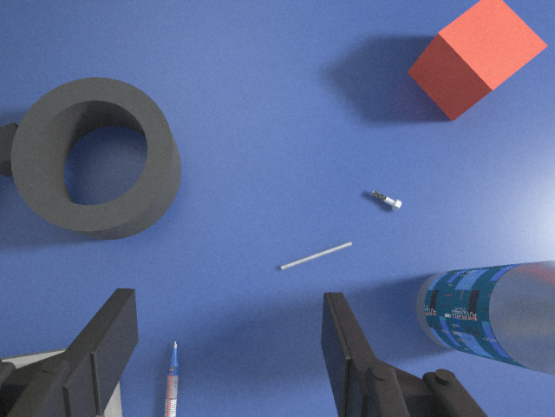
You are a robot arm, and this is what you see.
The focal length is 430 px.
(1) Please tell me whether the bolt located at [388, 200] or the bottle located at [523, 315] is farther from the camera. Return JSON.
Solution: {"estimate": "bolt"}
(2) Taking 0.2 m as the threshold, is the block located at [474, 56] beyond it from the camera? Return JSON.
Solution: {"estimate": true}
